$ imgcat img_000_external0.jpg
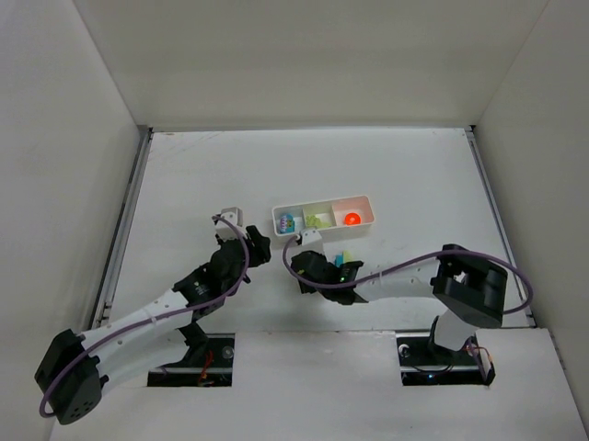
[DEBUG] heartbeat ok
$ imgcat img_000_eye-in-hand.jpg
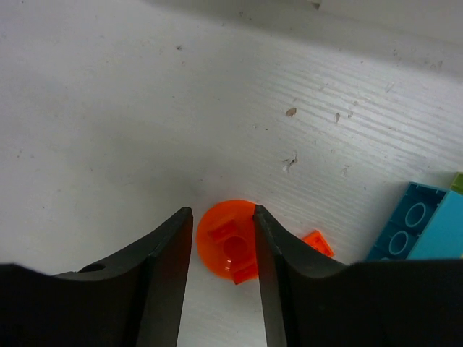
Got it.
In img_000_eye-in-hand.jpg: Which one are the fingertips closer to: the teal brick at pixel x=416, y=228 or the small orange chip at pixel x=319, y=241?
the small orange chip
